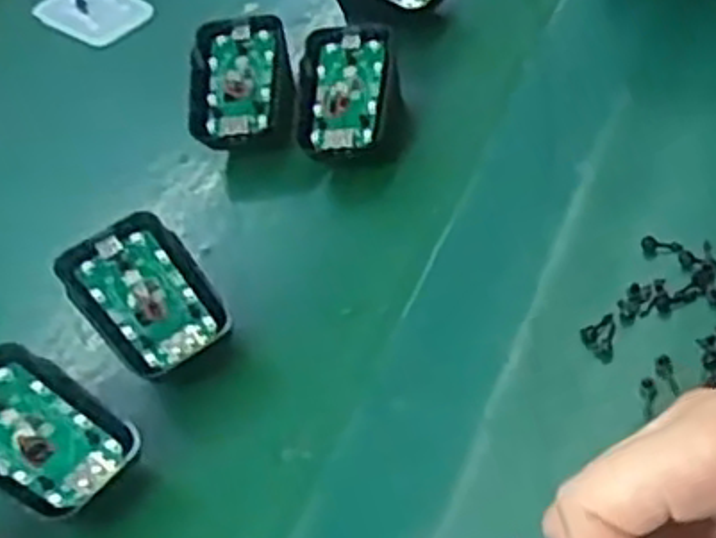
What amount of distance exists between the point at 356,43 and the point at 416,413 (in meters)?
0.205

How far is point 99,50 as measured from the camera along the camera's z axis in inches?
24.77

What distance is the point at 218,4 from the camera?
0.622 m

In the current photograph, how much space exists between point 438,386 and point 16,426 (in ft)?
0.490

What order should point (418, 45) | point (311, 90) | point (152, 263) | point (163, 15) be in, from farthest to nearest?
point (163, 15) → point (418, 45) → point (311, 90) → point (152, 263)

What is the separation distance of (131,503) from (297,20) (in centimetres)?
30.5

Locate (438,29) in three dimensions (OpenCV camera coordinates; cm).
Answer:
(4.6, -13.0, 55.5)

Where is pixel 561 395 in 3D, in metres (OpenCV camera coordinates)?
(0.077, 0.048, 0.373)

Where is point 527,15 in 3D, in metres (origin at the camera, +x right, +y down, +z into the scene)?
(0.095, -0.141, 0.555)

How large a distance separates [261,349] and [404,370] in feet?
0.209

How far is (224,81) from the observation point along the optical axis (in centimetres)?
52.7

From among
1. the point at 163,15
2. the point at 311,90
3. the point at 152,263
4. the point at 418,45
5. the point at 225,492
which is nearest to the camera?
the point at 225,492

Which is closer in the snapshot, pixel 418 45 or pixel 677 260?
pixel 677 260

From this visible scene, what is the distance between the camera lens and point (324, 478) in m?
0.380

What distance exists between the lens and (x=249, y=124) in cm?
50.9

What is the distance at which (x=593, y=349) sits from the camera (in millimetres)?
381

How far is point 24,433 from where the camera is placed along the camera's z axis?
0.404 meters

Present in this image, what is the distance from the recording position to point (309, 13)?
0.605 metres

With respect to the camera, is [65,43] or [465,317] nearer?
[465,317]

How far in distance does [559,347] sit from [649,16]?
23.7 centimetres

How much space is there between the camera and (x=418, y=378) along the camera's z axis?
15.72 inches

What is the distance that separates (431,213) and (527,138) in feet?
0.211

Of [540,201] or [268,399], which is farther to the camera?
[540,201]
